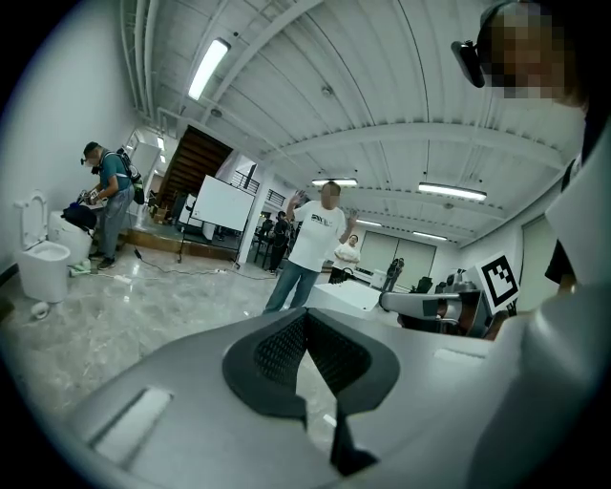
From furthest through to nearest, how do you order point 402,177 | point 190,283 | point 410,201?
point 410,201, point 402,177, point 190,283

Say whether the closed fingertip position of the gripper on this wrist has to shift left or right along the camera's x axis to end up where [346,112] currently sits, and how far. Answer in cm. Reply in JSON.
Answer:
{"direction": "right", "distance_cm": 51.7}

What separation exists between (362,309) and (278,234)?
8.251ft

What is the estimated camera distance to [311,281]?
4.972 ft

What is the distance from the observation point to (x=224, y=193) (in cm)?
260.6

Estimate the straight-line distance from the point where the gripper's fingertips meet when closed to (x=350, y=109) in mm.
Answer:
2291

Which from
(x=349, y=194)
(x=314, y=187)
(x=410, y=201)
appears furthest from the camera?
(x=314, y=187)

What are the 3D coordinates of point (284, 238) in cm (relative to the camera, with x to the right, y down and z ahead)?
(-52.4, -2.5, 337.1)

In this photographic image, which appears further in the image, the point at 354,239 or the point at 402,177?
the point at 354,239

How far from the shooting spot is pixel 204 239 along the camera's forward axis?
10.037 feet

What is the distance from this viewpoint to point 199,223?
3.25 meters

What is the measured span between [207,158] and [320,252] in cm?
392.1

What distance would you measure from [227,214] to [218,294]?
1.72m

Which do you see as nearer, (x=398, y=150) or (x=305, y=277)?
(x=305, y=277)

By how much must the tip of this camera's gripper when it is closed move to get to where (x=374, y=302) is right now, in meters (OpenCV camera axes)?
(0.871, 0.768, 1.570)

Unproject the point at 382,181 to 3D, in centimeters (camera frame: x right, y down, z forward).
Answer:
(168.4, -128.6, 287.9)

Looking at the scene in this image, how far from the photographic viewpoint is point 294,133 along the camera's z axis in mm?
2245

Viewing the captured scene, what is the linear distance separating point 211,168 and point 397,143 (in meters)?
4.41

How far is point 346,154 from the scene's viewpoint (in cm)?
240.5

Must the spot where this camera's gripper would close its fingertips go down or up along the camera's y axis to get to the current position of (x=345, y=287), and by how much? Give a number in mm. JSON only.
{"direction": "down", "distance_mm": 660}

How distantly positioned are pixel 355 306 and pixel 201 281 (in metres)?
2.13

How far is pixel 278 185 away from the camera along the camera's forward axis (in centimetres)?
542.5

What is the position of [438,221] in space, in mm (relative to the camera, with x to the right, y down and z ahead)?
(3990, -552, 3441)

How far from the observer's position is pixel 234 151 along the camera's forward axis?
318.4 cm

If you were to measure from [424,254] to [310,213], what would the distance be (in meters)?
5.02

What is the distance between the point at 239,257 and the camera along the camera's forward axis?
335.6cm
